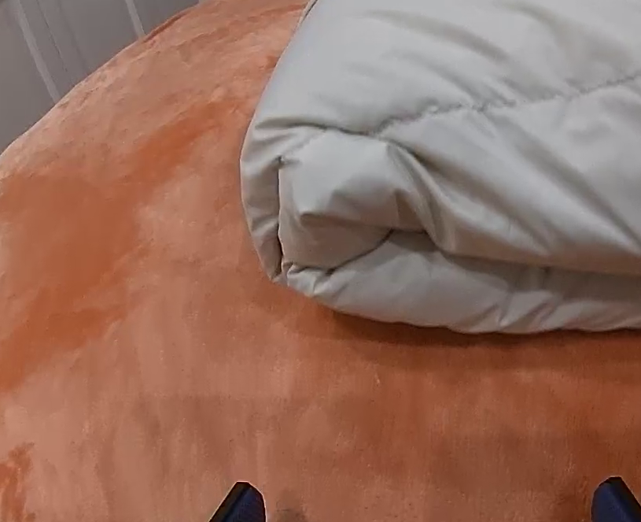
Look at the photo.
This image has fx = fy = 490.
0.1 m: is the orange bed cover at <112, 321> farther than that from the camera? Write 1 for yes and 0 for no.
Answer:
1
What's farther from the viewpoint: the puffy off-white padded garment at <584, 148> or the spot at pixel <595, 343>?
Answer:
That's the spot at pixel <595, 343>.
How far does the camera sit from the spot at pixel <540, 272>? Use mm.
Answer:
About 115 mm from the camera.
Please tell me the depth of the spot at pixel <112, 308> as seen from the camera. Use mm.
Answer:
The depth is 195 mm.
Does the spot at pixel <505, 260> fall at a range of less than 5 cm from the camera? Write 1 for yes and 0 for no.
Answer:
0
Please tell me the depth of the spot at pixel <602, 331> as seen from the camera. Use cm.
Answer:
Its depth is about 12.9 cm.
